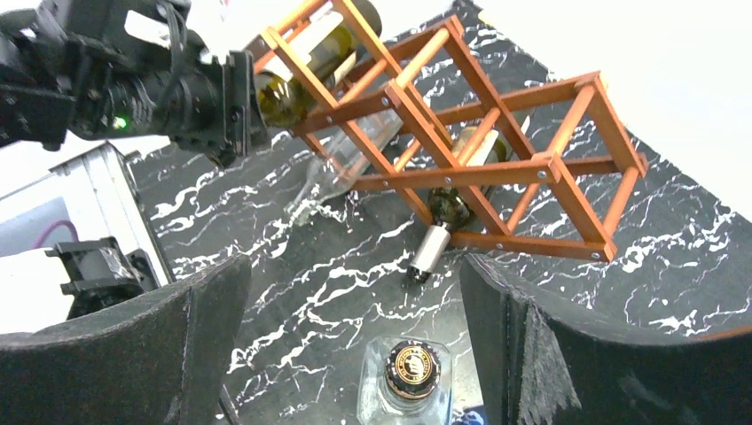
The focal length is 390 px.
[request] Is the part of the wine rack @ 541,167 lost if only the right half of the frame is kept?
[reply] No.
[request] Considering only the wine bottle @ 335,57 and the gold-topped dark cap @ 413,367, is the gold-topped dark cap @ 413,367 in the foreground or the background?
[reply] The foreground.
